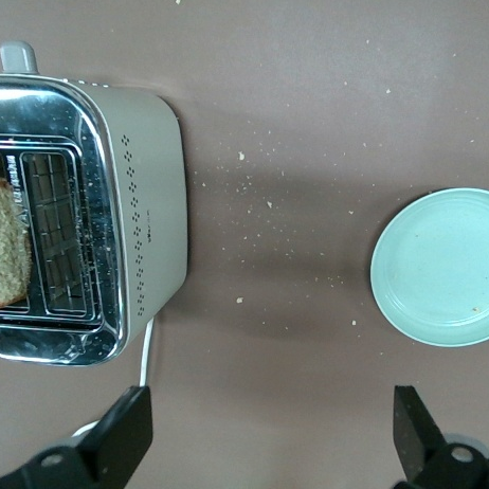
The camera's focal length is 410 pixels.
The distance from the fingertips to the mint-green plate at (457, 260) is thirty-nine centimetres.
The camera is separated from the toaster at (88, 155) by thirty-one centimetres.
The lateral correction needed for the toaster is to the left.
